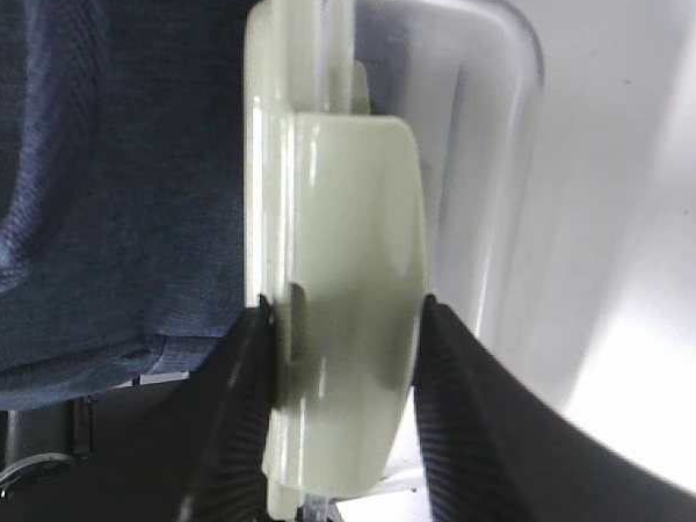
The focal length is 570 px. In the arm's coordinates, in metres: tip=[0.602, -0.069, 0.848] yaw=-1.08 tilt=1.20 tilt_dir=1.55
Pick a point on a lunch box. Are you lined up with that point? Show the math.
Lunch box: pixel (348, 255)
Spot straight below the gripper: (575, 322)
Error right in the image ≈ 0.018 m, after correcting for the viewing angle (in raw pixels, the point is left of the landing spot)
Error up in the image ≈ 0.019 m
Image right, in the arm's axes = (cos(yaw), sin(yaw)) = (cos(-1.08), sin(-1.08)) = (0.471, -0.882)
Image up, in the arm's axes = (-sin(yaw), cos(yaw)) = (0.882, 0.471)
Move = error right · image right + error up · image up = 0.018 · (0.471, -0.882) + 0.019 · (0.882, 0.471) = (0.025, -0.007) m
New position = tip + move = (0.602, -0.069) + (0.025, -0.007) = (0.627, -0.076) m
Distance to move = √(0.025² + (-0.007)²) = 0.026 m
Lined up (within 0.02 m)? 0.026 ≥ 0.02, so no
